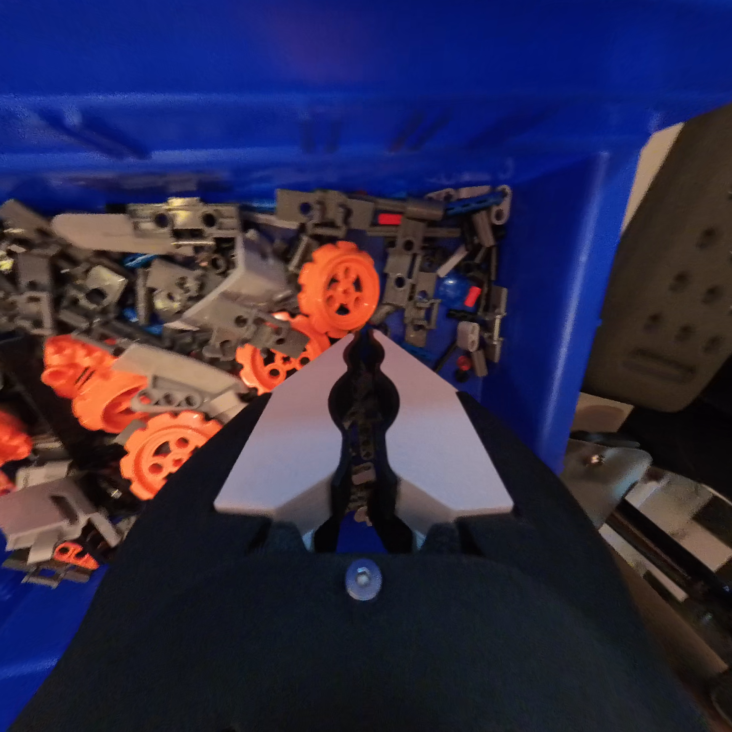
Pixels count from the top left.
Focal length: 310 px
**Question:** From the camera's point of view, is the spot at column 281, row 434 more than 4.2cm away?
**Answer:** yes

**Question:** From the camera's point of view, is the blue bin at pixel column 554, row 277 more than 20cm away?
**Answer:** no

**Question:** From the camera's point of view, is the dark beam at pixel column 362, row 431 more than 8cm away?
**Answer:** yes

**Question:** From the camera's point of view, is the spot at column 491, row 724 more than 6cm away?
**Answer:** no

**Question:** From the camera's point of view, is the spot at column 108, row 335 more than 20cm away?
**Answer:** no

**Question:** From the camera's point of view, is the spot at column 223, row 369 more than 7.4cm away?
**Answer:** yes

